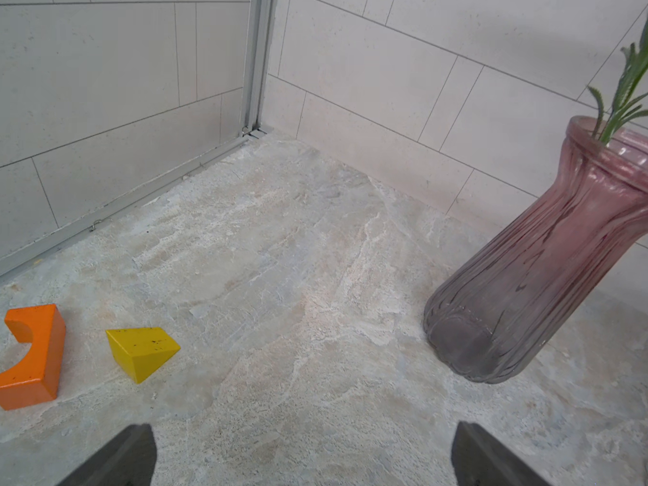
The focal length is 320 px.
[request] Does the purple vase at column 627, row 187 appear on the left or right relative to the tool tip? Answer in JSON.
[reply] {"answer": "right"}
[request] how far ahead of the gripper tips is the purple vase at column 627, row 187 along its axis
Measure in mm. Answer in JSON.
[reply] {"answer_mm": 123}
